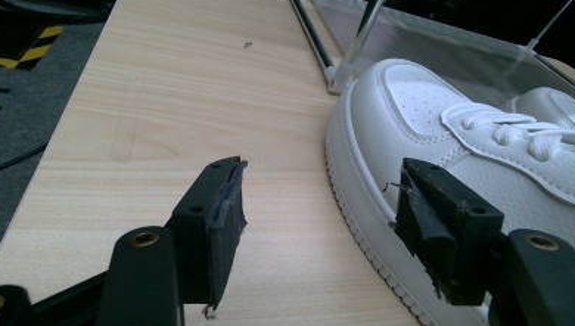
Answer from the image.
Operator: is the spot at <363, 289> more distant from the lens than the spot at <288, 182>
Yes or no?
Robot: no
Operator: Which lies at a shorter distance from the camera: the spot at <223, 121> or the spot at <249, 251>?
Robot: spot at <249, 251>
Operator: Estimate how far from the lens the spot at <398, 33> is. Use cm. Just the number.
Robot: 42.5
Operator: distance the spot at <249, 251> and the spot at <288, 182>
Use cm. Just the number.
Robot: 5.1
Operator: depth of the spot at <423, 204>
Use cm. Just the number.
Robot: 8.6
